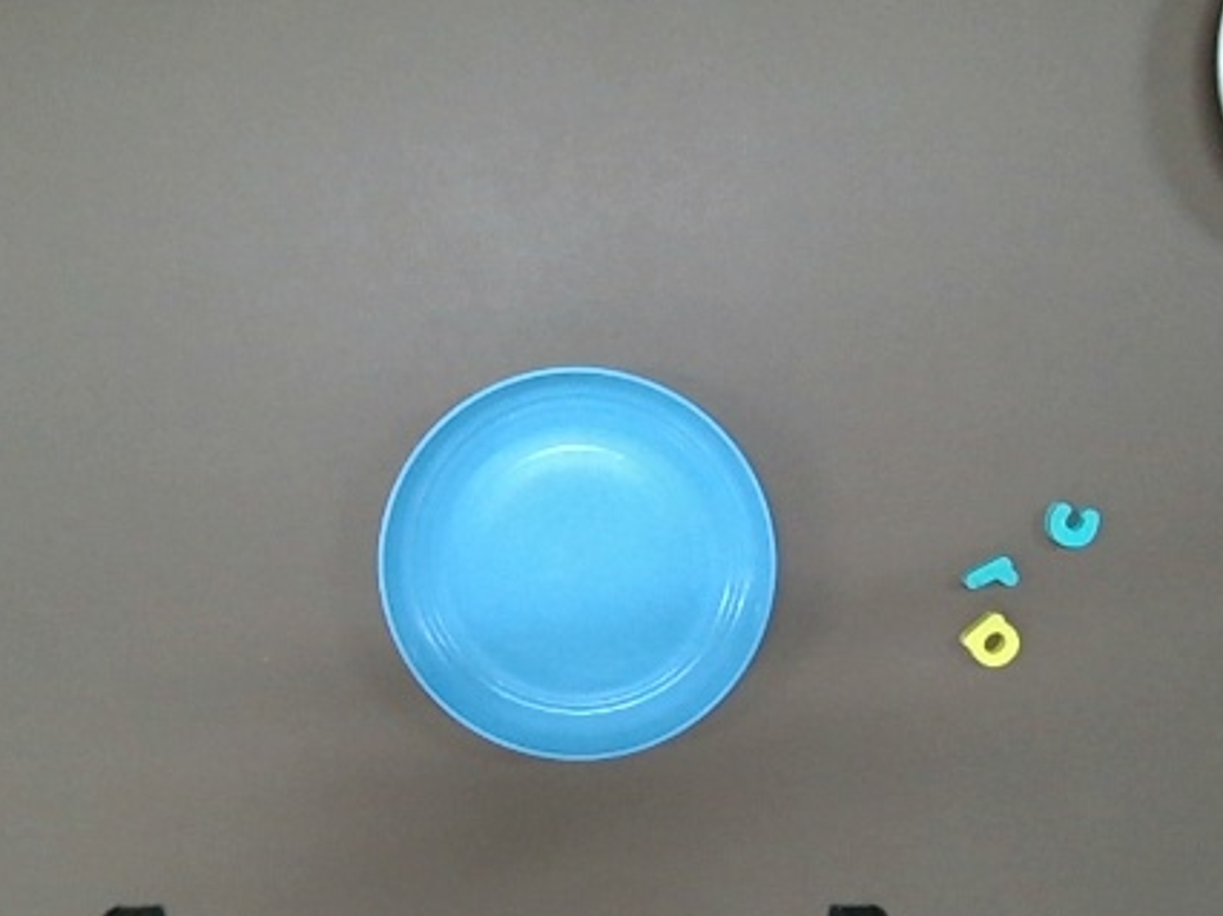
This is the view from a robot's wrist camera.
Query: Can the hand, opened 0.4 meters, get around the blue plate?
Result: Yes
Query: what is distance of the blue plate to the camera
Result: 0.568 meters
